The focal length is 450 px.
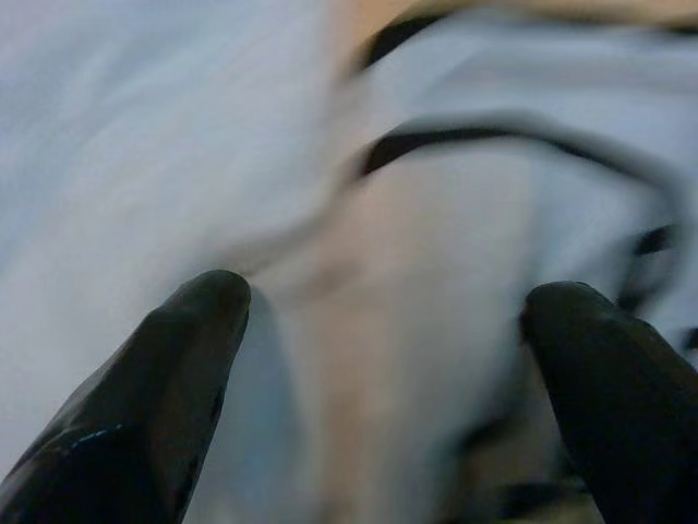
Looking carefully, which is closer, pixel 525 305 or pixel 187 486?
pixel 187 486

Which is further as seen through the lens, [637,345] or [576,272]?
[576,272]

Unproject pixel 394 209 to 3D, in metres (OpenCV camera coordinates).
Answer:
(0.009, -0.012, 0.103)

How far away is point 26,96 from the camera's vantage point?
13.4cm

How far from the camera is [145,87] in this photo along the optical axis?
5.07 inches

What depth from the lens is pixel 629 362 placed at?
0.07 meters

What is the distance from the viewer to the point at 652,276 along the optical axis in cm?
10.2

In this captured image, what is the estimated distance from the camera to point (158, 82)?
5.08 inches

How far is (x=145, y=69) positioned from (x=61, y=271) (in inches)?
2.64

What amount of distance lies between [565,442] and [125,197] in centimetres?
11.3

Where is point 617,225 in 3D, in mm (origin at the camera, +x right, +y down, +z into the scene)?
(61, -8, 102)

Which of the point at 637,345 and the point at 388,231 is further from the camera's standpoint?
the point at 388,231

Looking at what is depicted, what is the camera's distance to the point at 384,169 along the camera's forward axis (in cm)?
10.6

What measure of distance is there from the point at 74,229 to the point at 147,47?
6.6 centimetres

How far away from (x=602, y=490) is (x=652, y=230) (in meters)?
0.06

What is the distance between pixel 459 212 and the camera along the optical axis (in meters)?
0.10

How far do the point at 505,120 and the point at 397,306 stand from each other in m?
0.05

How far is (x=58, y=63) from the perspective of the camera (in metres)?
0.14

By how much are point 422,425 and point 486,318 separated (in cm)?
2.7

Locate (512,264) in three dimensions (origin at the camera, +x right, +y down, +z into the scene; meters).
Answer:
(0.036, 0.001, 0.100)

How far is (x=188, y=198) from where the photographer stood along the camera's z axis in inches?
4.29
